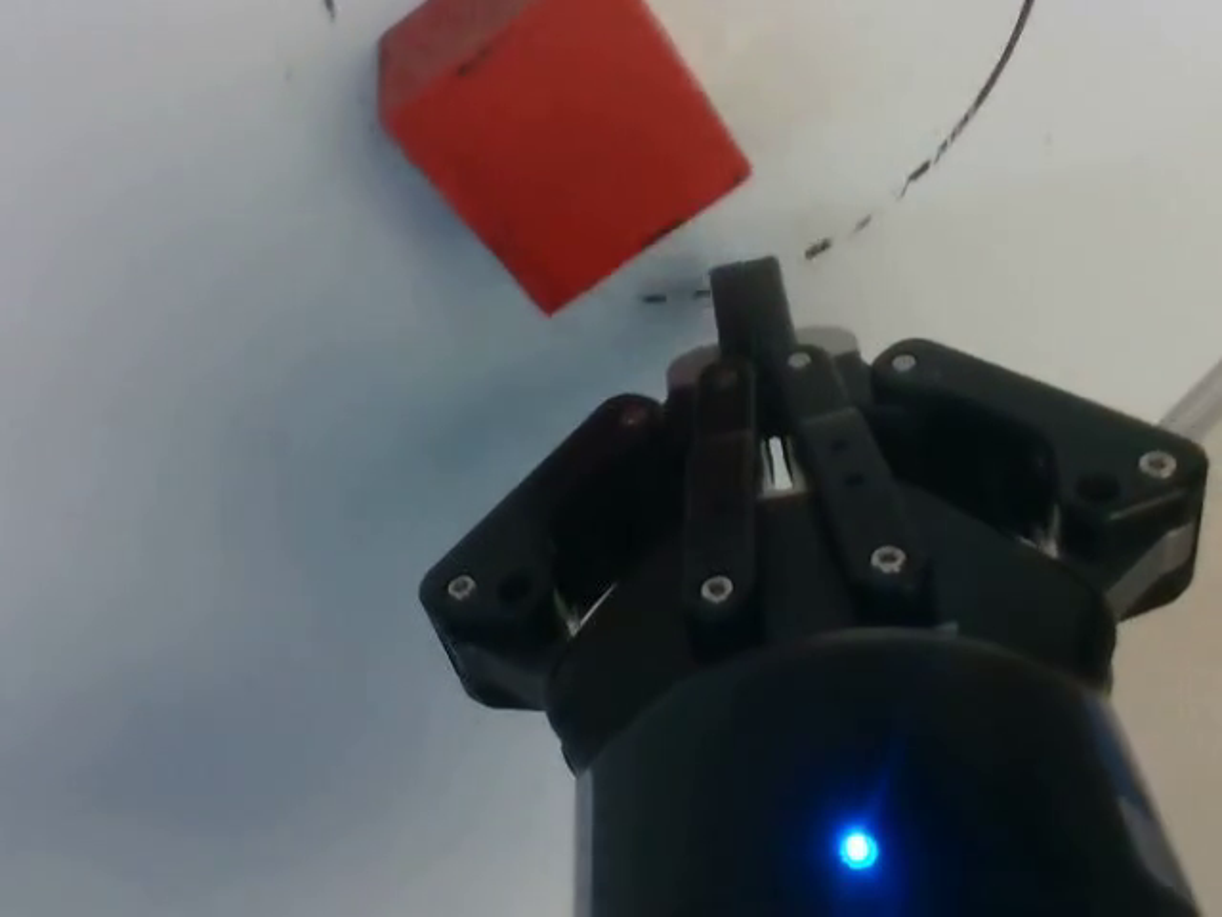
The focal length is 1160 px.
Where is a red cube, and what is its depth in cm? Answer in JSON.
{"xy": [558, 119], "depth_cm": 20.8}
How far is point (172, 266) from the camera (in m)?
0.271
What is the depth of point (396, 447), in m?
0.314
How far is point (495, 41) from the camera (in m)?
0.197
